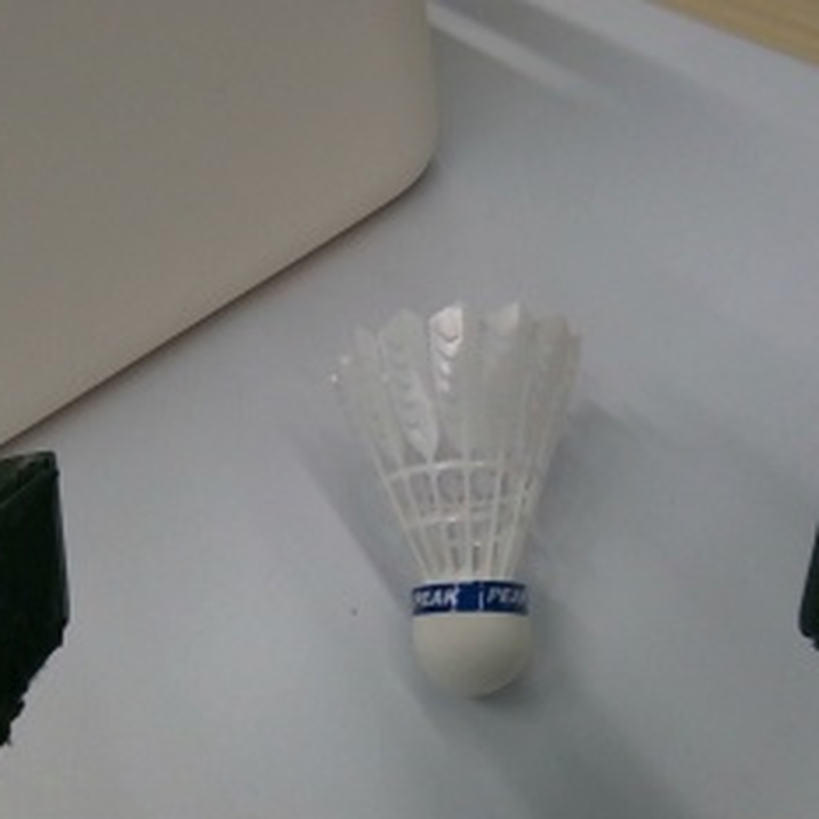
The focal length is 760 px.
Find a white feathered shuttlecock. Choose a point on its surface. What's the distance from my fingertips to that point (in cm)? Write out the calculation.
Where the fingertips would meet: pixel (416, 464), depth ≈ 11.2 cm
White feathered shuttlecock: pixel (463, 509), depth ≈ 16.9 cm
Forward = object depth - fingertip depth = 16.9 - 11.2 = 5.7 cm
Right of the fingertips ≈ 1.5 cm
Down from the fingertips ≈ 1.3 cm
Distance = √(forward² + right² + down²) = √(5.7² + 1.5² + 1.3²) = 6.0 cm
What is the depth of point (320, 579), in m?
0.20
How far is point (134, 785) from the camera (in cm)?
18.0
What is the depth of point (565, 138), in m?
0.27
